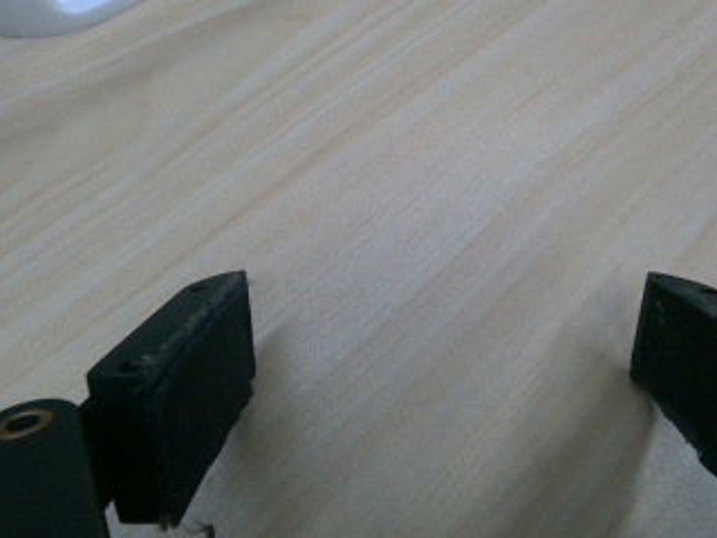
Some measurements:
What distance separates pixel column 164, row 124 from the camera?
0.143 m
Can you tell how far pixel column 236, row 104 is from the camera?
0.145 m
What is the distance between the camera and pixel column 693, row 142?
0.128 m
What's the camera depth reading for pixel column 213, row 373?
0.078 m
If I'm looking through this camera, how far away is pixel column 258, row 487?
0.097 m
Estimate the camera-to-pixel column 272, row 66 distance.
0.152 m
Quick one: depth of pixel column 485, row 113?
0.138 m
